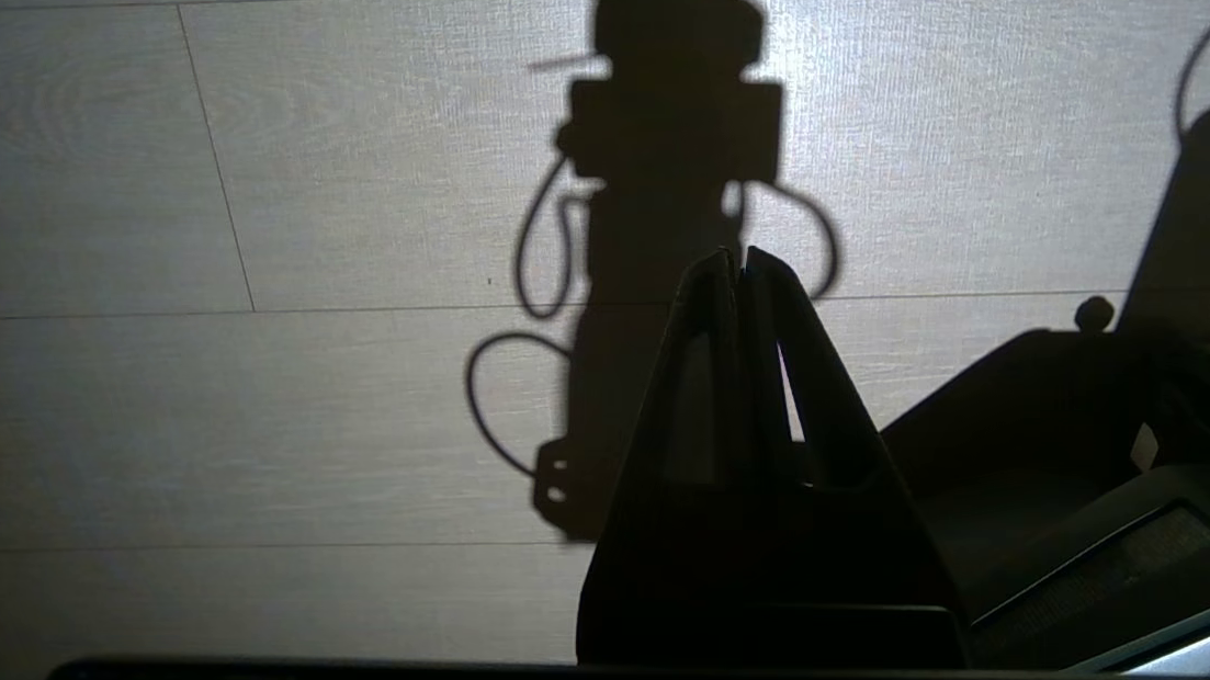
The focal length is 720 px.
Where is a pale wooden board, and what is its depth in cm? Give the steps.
Location: (99, 219)
Opposite edges: (101, 9), (109, 311)
Apparent size = √((109 − 101)² + (311 − 9)²) = 302 px
Real size ≈ 20.0 cm
Distance from the camera = focal length × real size / apparent size = 720 × 20.0 / 302 = 47.7 cm
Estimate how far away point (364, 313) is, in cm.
48.7
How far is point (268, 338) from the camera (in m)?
0.496
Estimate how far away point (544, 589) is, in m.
0.569
